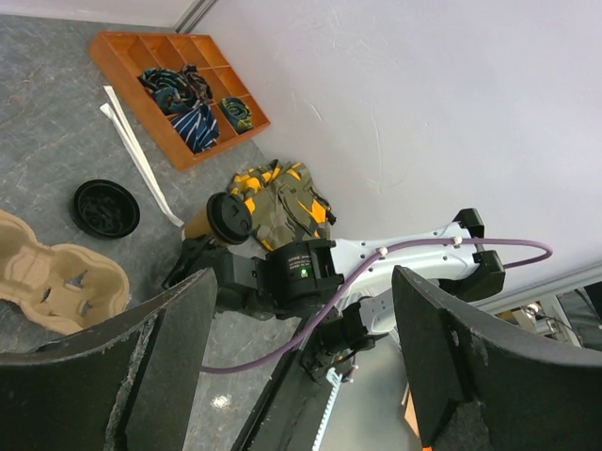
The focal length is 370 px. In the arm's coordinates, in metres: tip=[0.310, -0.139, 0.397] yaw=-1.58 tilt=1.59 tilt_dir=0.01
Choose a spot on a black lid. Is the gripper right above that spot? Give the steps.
Black lid: pixel (229, 215)
Spot straight below the gripper: (10, 432)
Error right in the picture: about 0.128 m
Error up in the picture: about 0.298 m
Picture right, in the arm's axes = (cos(yaw), sin(yaw)) = (cos(-1.58), sin(-1.58)) = (-0.009, -1.000)
Picture up, in the arm's axes = (-sin(yaw), cos(yaw)) = (1.000, -0.009)
Move = error right * picture right + error up * picture up = 0.128 * (-0.009, -1.000) + 0.298 * (1.000, -0.009) = (0.297, -0.131) m
Target = tip + move = (0.310, -0.139) + (0.297, -0.131) = (0.607, -0.270) m
Distance to move = sqrt(0.297^2 + (-0.131)^2) = 0.325 m
Lined up (within 0.02 m)? 0.325 >= 0.02, so no
